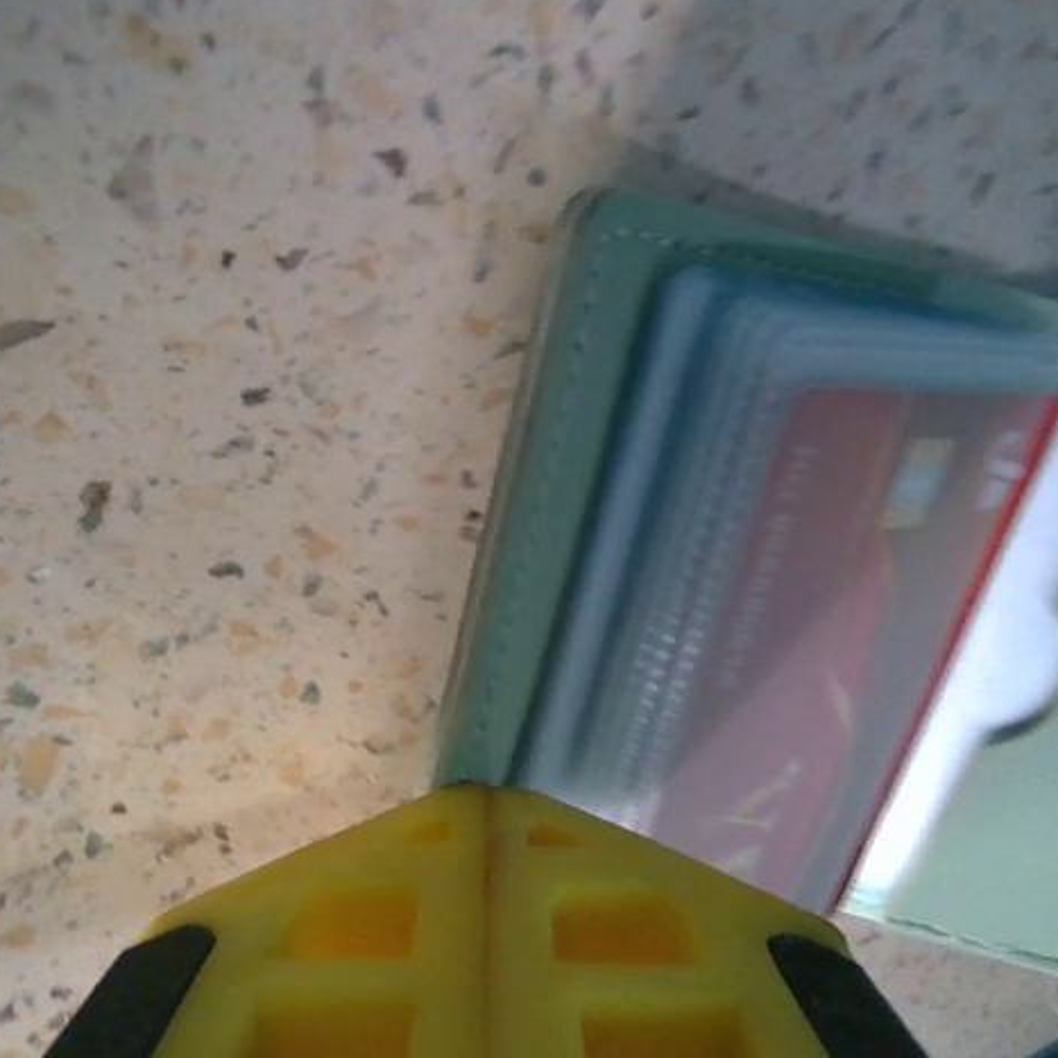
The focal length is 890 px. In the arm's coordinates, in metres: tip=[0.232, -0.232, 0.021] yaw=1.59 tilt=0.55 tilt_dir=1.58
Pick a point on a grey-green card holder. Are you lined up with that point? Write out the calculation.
Grey-green card holder: at (533, 492)
Where the gripper would land: (443, 779)
Gap right in the image ≈ 0.009 m
Gap up in the image ≈ 0.036 m
Image right, in the arm's axes = (cos(yaw), sin(yaw)) = (cos(1.59), sin(1.59)) = (-0.019, 1.000)
Image up, in the arm's axes = (-sin(yaw), cos(yaw)) = (-1.000, -0.019)
Move = gap right · image right + gap up · image up = 0.009 · (-0.019, 1.000) + 0.036 · (-1.000, -0.019) = (-0.036, 0.008) m
Goal = tip + move = (0.232, -0.232) + (-0.036, 0.008) = (0.196, -0.224) m
Distance to move = √((-0.036)² + 0.008²) = 0.037 m
Lined up (within 0.02 m)? 0.037 ≥ 0.02, so no
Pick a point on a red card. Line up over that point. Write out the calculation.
Red card: at (839, 583)
Where the gripper would land: (443, 779)
Gap right in the image ≈ 0.044 m
Gap up in the image ≈ 0.019 m
Image right, in the arm's axes = (cos(yaw), sin(yaw)) = (cos(1.59), sin(1.59)) = (-0.019, 1.000)
Image up, in the arm's axes = (-sin(yaw), cos(yaw)) = (-1.000, -0.019)
Move = gap right · image right + gap up · image up = 0.044 · (-0.019, 1.000) + 0.019 · (-1.000, -0.019) = (-0.020, 0.044) m
Goal = tip + move = (0.232, -0.232) + (-0.020, 0.044) = (0.212, -0.188) m
Distance to move = √((-0.020)² + 0.044²) = 0.048 m
Already lined up (within 0.02 m)? 0.048 ≥ 0.02, so no
